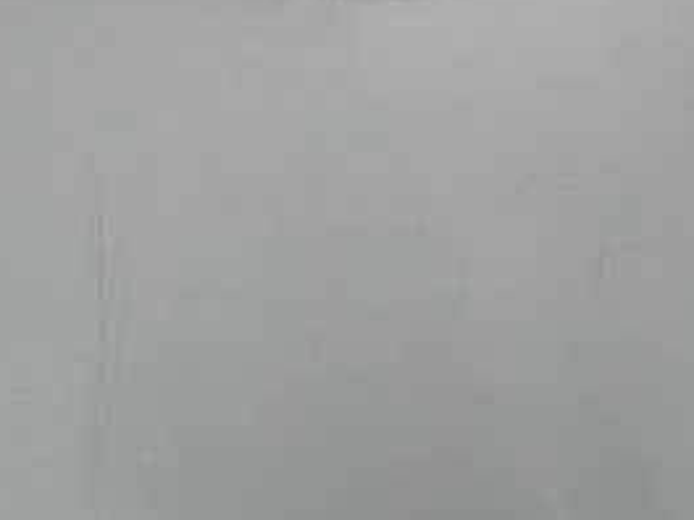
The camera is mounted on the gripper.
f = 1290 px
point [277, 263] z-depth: 44.8 centimetres.
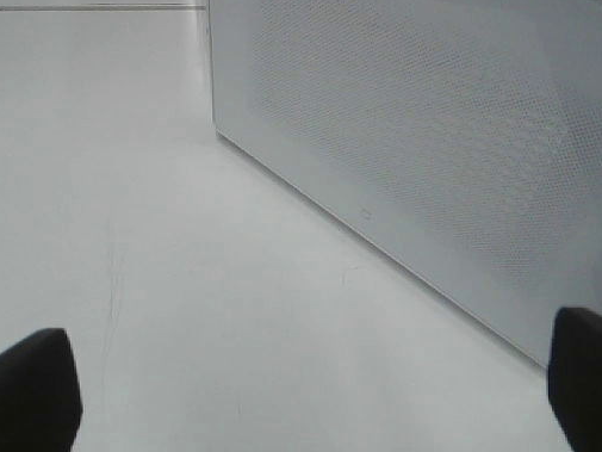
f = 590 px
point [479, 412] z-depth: 38.9 centimetres.
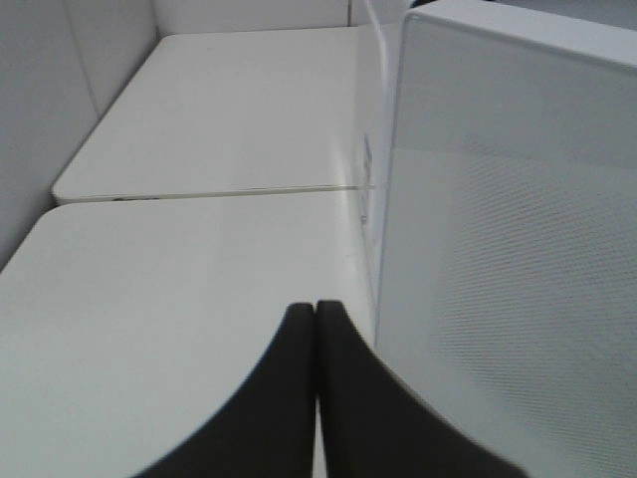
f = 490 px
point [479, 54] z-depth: 18.0 centimetres.
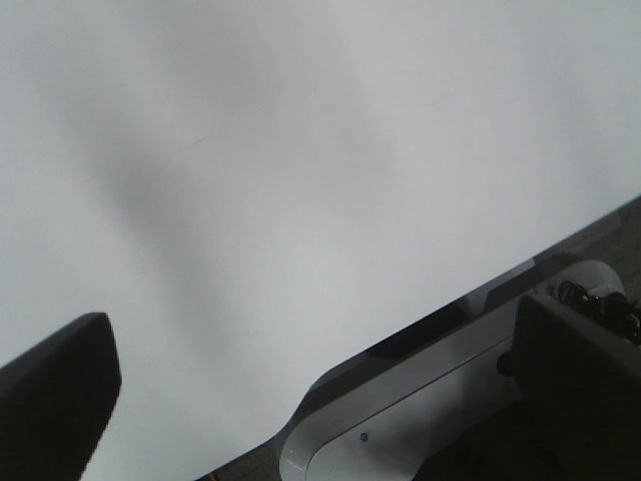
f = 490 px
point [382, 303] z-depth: 32.8 centimetres.
